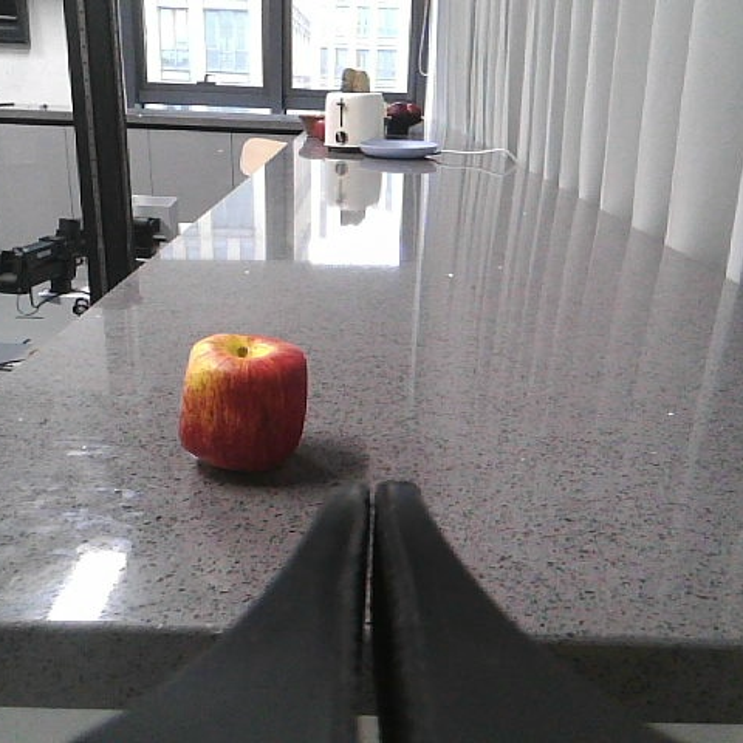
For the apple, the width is 0.2 ft.
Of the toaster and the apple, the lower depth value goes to the apple.
